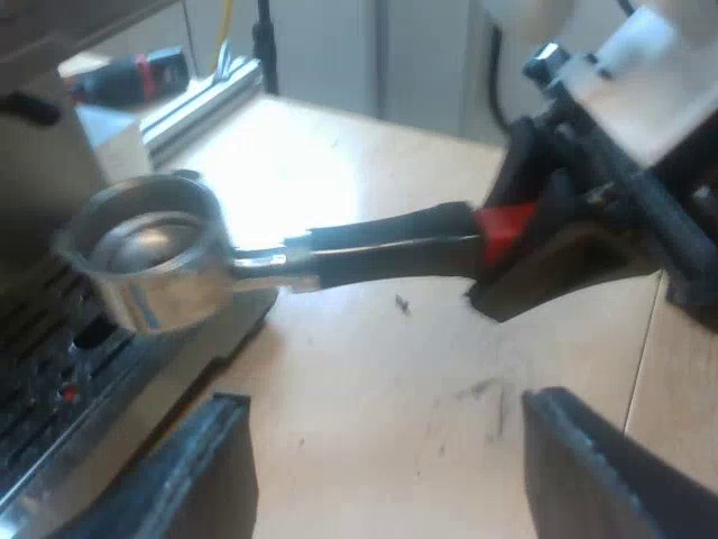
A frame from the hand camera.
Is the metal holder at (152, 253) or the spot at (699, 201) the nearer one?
The spot at (699, 201)
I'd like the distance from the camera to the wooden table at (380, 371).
462 mm
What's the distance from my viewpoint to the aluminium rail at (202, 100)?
709 mm
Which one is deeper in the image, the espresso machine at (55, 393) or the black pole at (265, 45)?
The black pole
